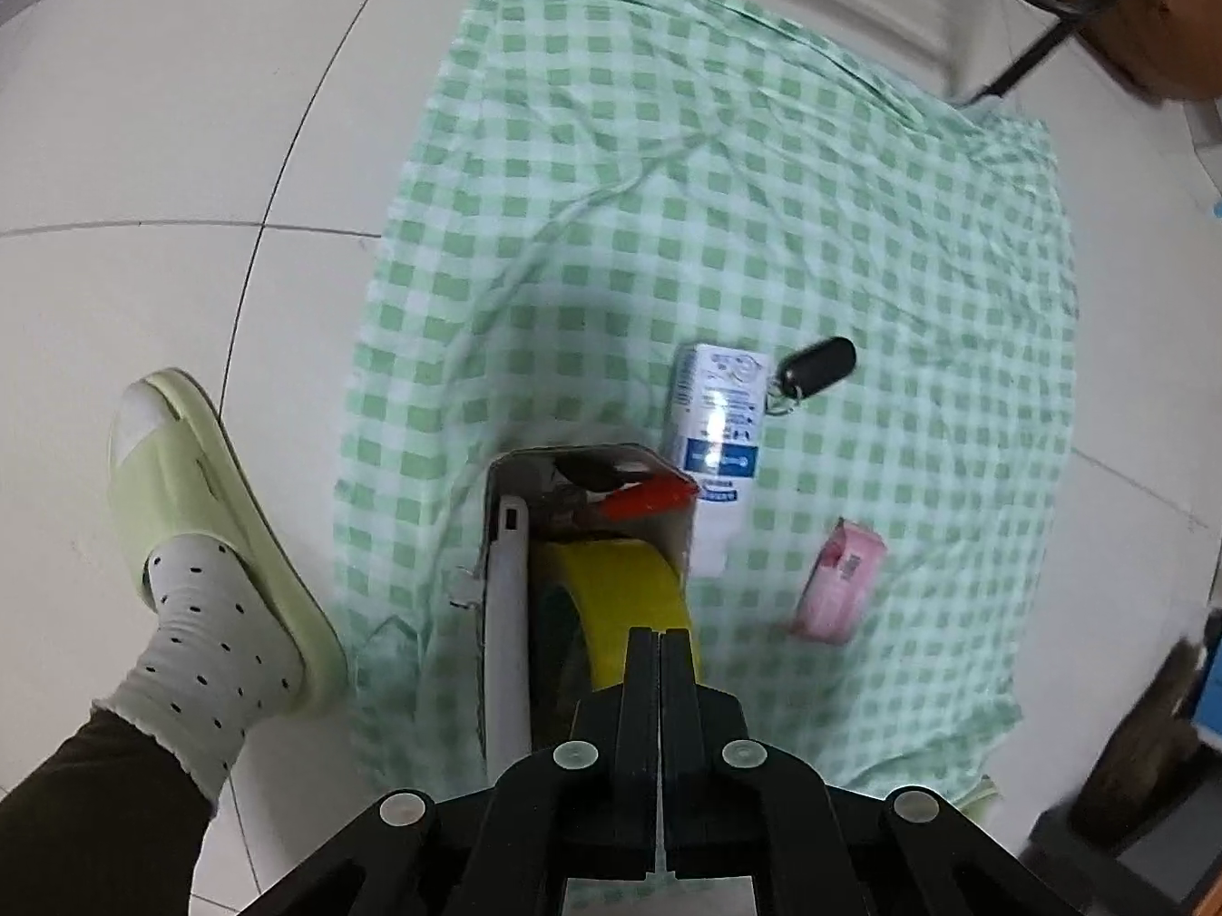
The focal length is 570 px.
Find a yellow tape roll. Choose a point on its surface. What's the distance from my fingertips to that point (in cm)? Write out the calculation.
Where the fingertips would meet: at (653, 645), depth ≈ 13.1 cm
Yellow tape roll: at (612, 586), depth ≈ 23.3 cm
Forward = object depth − fingertip depth = 23.3 − 13.1 = 10.2 cm
Right of the fingertips ≈ -1.7 cm
Down from the fingertips ≈ 0.2 cm
Distance = √(forward² + right² + down²) = √(10.2² + (-1.7)² + 0.2²) = 10.3 cm
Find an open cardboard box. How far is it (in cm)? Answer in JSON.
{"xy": [585, 468], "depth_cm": 24.1}
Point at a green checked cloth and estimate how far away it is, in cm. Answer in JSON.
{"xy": [748, 187], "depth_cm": 33.4}
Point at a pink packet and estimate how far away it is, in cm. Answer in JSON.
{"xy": [839, 581], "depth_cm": 38.1}
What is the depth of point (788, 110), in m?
0.330
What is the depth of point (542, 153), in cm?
29.6
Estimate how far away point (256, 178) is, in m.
0.252
